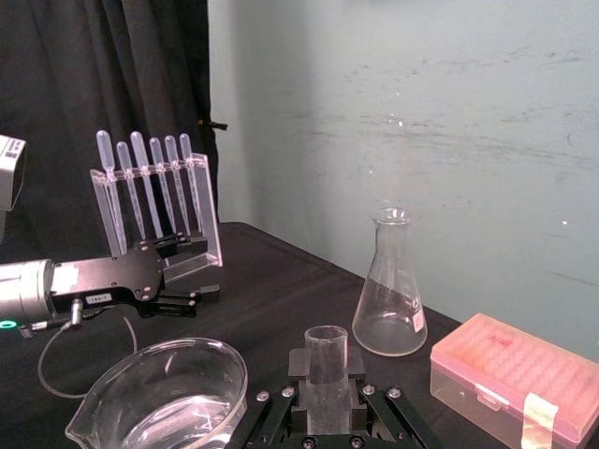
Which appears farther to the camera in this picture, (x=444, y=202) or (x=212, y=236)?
(x=444, y=202)

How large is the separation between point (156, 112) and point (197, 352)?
27.61 inches

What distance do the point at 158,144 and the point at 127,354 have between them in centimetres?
28.5

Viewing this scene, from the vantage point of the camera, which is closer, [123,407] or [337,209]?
[123,407]

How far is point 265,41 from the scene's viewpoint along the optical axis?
1.005 metres

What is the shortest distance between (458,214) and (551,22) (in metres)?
0.322

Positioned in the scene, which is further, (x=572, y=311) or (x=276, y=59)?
(x=276, y=59)

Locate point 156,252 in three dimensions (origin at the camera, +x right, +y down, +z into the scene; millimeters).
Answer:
(-152, 22, 381)

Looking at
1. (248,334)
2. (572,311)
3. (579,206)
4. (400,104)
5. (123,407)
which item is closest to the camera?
(123,407)

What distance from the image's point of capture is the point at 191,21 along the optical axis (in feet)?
3.336

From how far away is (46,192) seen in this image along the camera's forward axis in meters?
1.013

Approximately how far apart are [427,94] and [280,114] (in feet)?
1.587

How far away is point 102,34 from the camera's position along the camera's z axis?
0.843 metres

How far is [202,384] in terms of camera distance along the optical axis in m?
0.262

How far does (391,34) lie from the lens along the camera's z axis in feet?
2.280

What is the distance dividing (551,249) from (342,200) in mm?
481

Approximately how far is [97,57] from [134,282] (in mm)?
775

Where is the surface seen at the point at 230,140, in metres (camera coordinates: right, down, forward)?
(-0.261, -0.323, 1.323)

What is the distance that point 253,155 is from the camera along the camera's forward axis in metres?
1.228

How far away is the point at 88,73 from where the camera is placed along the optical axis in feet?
3.037

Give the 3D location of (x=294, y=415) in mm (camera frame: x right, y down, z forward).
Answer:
(-3, 72, 142)

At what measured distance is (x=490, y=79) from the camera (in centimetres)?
57.8

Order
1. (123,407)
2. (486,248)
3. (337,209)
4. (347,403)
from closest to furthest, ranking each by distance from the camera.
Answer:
(347,403), (123,407), (486,248), (337,209)
